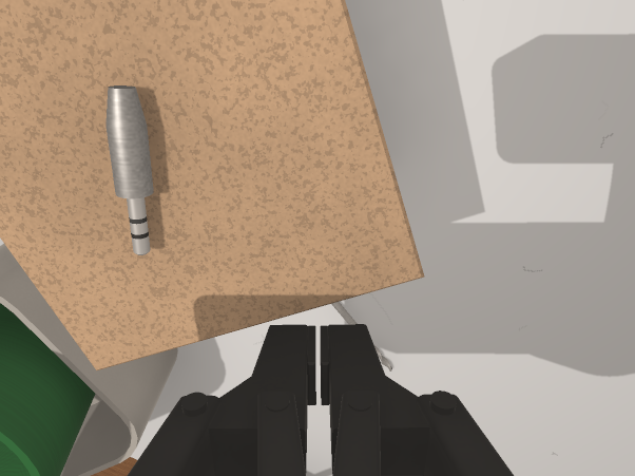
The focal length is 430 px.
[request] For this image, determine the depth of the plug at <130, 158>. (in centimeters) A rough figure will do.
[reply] Roughly 8 cm from the viewpoint.
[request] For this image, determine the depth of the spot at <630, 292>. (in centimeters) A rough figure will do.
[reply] Roughly 20 cm from the viewpoint.
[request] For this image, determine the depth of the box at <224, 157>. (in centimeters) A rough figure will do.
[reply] Roughly 9 cm from the viewpoint.
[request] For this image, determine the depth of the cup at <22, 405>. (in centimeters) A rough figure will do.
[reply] Roughly 14 cm from the viewpoint.
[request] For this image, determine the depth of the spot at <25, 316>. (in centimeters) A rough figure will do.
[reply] Roughly 15 cm from the viewpoint.
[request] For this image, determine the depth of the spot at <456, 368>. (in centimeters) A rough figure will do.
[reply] Roughly 22 cm from the viewpoint.
